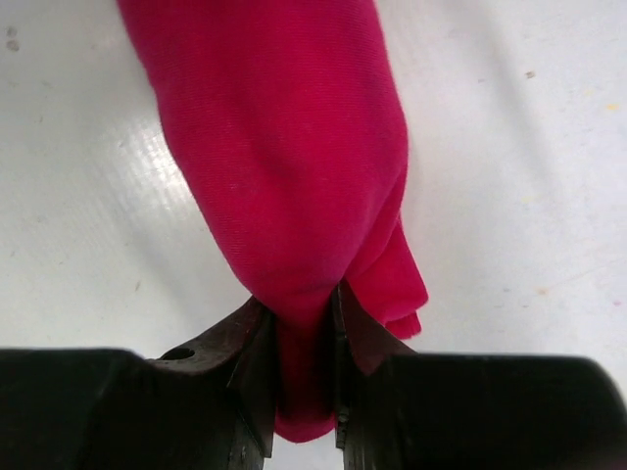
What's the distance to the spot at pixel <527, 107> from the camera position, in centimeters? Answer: approximately 17.7 centimeters
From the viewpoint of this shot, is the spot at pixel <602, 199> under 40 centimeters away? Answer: yes
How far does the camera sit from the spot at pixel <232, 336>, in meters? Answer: approximately 0.085 meters
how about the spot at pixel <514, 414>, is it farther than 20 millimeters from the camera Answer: yes
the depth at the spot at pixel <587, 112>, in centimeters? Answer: approximately 17.9 centimeters
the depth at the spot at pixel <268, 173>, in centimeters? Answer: approximately 12.0 centimeters
